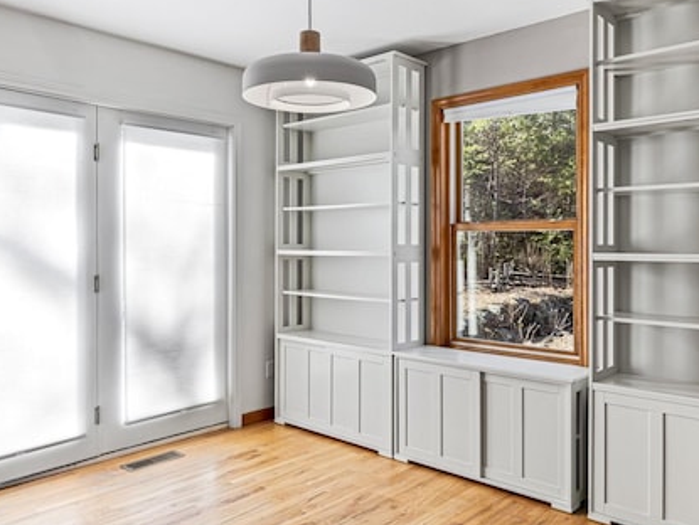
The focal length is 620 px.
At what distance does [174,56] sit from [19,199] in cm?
140

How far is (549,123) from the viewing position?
3.65 meters

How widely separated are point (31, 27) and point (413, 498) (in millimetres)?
3322

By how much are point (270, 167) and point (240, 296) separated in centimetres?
102

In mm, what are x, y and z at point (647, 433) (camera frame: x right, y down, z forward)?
(1353, 773, 2813)

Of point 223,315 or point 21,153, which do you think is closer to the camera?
point 21,153

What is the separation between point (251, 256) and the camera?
181 inches

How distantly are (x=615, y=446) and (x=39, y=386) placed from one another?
10.1 ft

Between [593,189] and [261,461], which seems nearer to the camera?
[593,189]

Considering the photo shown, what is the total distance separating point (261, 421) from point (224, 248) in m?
1.35

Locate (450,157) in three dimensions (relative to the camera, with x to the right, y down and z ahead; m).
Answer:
(0.68, -0.71, 4.11)

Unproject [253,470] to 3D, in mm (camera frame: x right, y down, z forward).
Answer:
(-564, 1221, 3678)

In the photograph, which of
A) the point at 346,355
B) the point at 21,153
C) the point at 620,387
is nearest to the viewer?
the point at 620,387

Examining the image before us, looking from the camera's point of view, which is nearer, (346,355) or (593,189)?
(593,189)

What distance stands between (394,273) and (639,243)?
4.73 feet

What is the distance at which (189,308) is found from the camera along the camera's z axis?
427 cm

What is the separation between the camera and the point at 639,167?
3.17 meters

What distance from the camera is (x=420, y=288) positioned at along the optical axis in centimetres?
417

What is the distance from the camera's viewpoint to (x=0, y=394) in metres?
3.41

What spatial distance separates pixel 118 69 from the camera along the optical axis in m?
3.83

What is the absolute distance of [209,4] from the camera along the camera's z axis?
3283mm

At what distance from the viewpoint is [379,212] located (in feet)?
14.2

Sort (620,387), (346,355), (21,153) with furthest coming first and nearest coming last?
(346,355), (21,153), (620,387)
